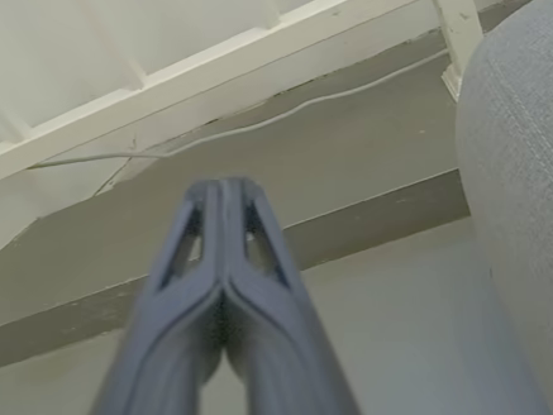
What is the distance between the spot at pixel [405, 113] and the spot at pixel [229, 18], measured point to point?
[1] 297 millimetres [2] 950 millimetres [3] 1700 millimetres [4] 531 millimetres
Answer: [1]
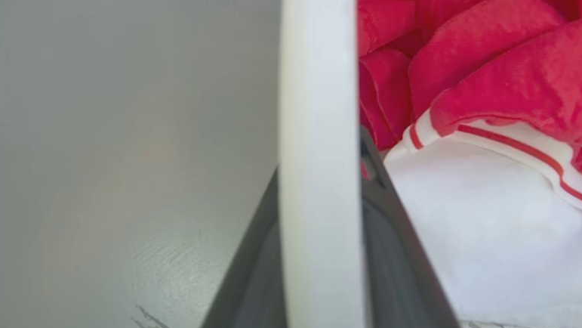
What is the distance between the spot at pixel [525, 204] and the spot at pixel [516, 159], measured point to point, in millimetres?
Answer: 20 millimetres
